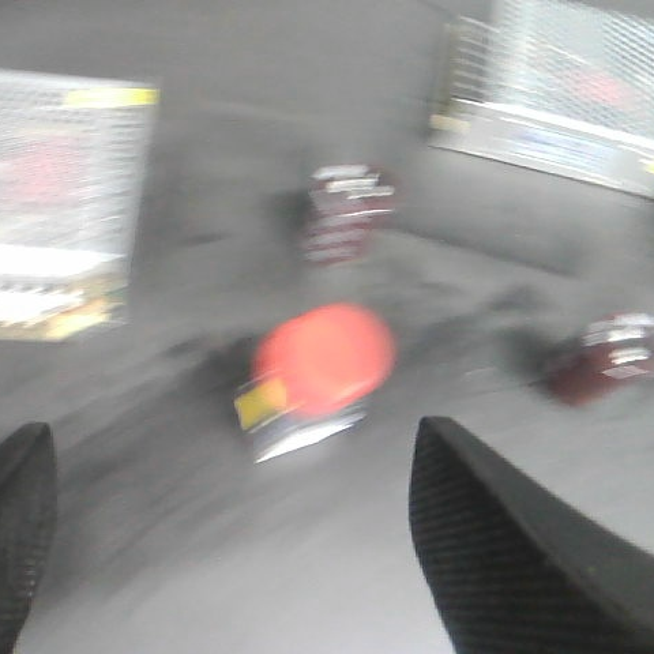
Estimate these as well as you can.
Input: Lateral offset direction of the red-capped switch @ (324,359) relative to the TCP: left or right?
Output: right
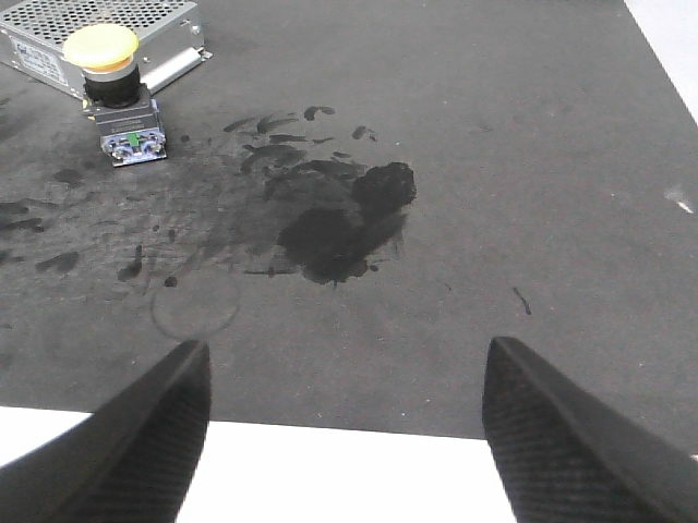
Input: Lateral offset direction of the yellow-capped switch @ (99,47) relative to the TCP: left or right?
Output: left
